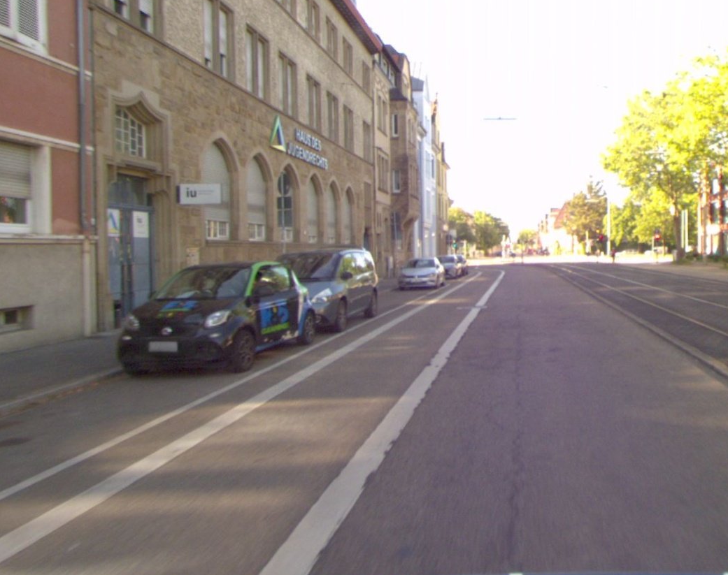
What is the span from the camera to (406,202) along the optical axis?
41.4 meters

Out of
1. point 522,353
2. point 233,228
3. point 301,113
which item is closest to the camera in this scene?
point 522,353

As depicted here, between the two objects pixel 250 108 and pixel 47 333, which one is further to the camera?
pixel 250 108

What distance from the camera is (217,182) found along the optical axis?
19.3 metres

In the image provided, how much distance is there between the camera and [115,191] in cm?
1690

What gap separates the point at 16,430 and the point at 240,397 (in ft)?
7.23

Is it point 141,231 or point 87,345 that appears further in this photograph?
point 141,231

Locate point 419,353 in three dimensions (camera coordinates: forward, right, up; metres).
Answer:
(10.63, 1.02, -1.09)

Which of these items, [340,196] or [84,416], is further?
[340,196]

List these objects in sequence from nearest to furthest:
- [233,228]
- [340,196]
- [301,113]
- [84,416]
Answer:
1. [84,416]
2. [233,228]
3. [301,113]
4. [340,196]

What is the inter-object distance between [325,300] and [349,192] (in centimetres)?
1991

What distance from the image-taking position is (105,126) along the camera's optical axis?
14.1 m

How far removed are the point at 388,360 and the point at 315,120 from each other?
18.3 meters

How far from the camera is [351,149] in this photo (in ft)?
107

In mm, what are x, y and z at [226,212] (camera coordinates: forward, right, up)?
(19752, -3657, 2206)

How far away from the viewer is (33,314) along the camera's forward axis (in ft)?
40.5

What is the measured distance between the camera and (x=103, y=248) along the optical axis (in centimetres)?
1414

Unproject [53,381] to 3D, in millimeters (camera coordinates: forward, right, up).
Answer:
(10135, -4044, -1256)

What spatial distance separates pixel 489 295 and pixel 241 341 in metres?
14.9

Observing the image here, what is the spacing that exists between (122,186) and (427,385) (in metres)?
9.94

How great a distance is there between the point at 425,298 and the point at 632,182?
4344 centimetres

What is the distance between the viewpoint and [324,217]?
27901 millimetres

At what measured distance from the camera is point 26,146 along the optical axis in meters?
12.1
